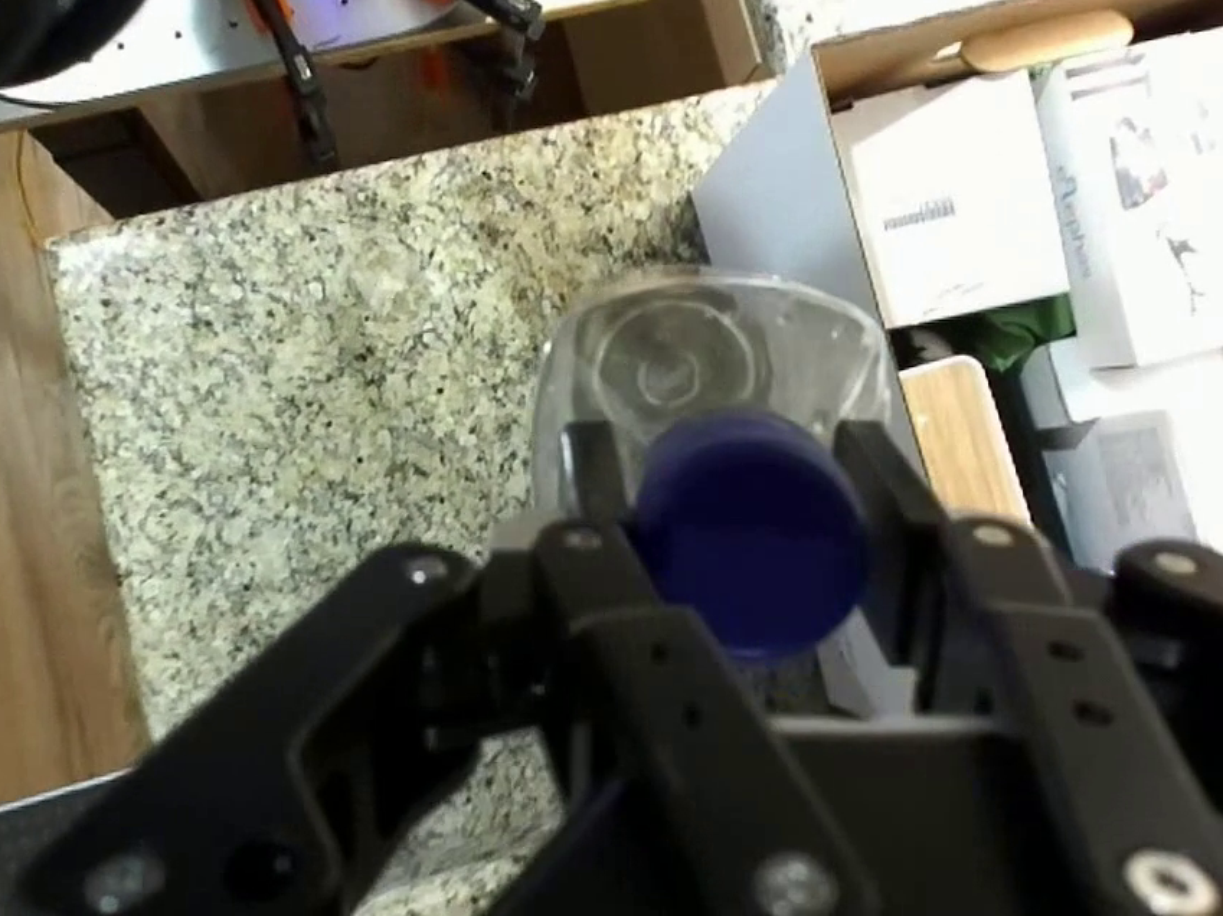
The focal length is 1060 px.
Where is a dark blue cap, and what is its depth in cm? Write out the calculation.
Position in the image: (748, 532)
Edge pixels: (693, 420), (810, 648)
Span in the image = √((810 − 693)² + (648 − 420)²) = 256 px
Real span ≈ 3.6 cm
Depth = focal length × real span / span in the image = 1060 × 3.6 / 256 = 14.9 cm
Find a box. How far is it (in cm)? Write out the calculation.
Position in the image: (941, 150)
Edge pixels: (926, 87), (974, 311)
Span in the image = √((974 − 926)² + (311 − 87)²) = 229 px
Real span ≈ 13.2 cm
Depth = focal length × real span / span in the image = 1060 × 13.2 / 229 = 61.1 cm
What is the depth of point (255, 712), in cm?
9.6
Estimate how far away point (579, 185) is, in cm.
78.8
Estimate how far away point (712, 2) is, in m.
0.926
